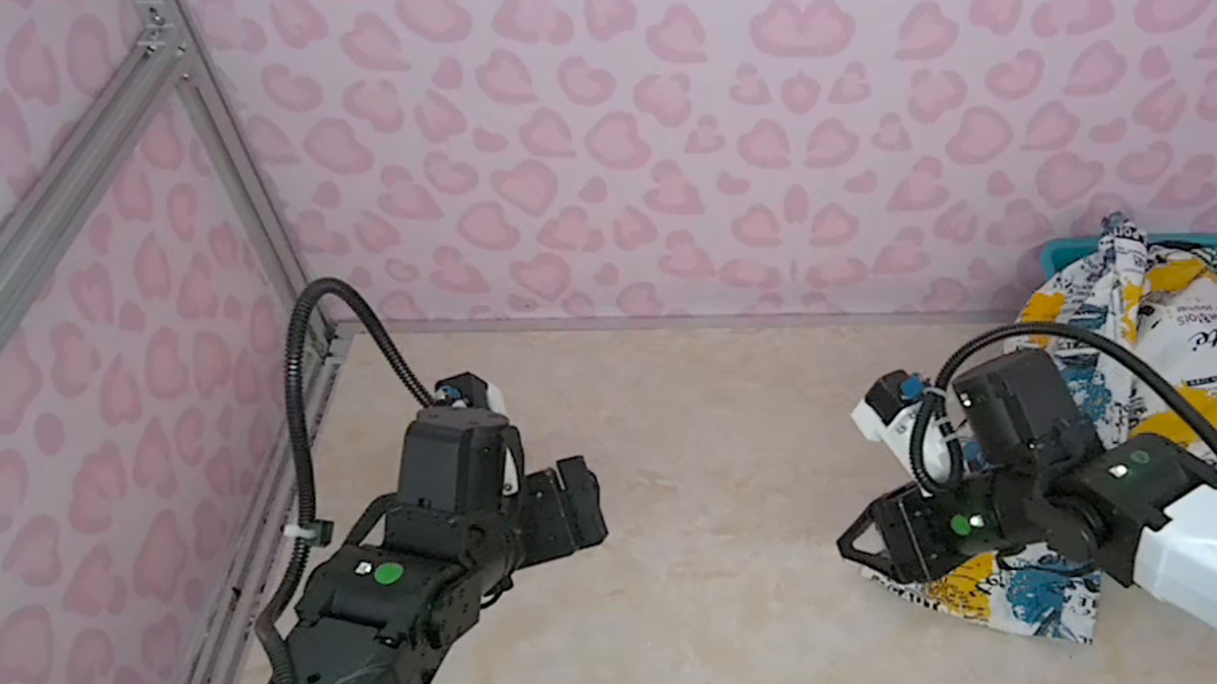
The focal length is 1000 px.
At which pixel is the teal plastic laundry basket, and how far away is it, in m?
(1055, 257), 1.156 m
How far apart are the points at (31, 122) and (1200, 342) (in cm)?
103.1
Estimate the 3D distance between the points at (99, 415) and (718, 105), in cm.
65.0
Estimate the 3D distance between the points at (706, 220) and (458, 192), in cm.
27.9
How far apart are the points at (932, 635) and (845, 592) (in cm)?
9.4
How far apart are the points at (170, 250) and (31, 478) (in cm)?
28.1
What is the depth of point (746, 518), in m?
1.054
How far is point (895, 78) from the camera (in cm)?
102.3
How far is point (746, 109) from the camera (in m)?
1.048
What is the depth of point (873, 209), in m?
1.143
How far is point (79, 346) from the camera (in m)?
0.859
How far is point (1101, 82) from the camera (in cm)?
102.5
